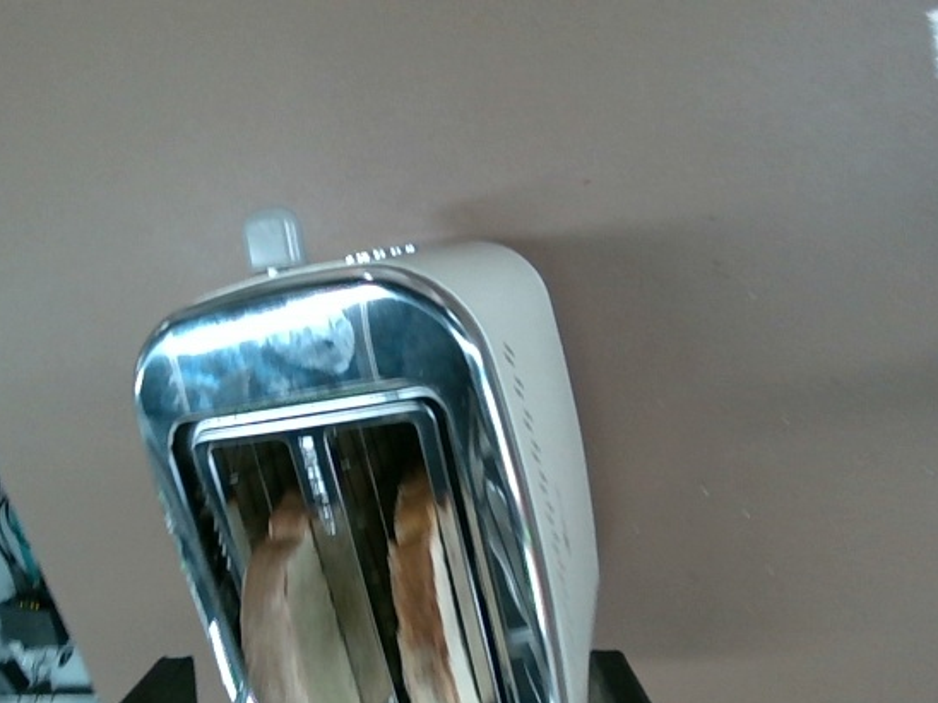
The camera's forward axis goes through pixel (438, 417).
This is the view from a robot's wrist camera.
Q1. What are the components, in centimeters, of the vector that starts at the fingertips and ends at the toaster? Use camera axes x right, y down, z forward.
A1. [-1.8, -6.1, 7.0]

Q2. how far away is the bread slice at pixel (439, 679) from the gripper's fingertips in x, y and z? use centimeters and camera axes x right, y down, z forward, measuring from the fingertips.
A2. [1.0, 3.5, 8.1]

